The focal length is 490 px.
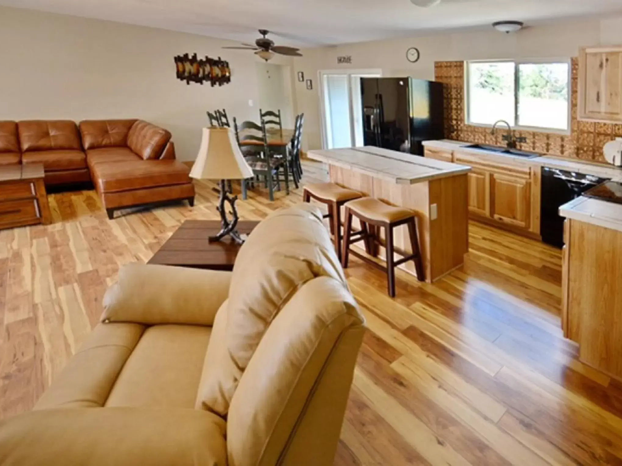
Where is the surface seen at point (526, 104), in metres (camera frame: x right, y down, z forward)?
(2.15, -1.28, 4.87)

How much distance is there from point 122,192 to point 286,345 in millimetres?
4953

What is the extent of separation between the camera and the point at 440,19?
450 cm

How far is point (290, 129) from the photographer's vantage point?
9824 millimetres

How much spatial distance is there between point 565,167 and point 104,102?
6711mm

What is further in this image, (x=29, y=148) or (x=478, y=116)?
(x=29, y=148)

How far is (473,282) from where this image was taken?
3.61 meters

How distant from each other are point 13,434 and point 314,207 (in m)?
1.26

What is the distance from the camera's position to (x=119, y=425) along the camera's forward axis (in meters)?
1.22

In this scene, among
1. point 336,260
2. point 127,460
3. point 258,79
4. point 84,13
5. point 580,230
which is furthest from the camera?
point 258,79

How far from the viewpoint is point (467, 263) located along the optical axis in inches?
155

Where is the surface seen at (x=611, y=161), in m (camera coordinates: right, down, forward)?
(2.46, -0.58, 3.97)

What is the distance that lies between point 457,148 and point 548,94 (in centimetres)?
96

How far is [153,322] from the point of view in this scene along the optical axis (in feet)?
6.90

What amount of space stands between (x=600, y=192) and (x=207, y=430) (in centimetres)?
251

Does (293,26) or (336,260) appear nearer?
(336,260)

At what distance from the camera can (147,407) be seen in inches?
53.2

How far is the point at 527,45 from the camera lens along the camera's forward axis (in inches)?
183

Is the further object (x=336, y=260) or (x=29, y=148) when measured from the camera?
(x=29, y=148)

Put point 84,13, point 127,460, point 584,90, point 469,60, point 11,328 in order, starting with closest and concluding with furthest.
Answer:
point 127,460
point 11,328
point 584,90
point 469,60
point 84,13

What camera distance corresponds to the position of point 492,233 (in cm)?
470

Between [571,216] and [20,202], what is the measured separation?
5323mm

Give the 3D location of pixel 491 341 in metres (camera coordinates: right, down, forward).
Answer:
(1.04, 0.63, 2.82)
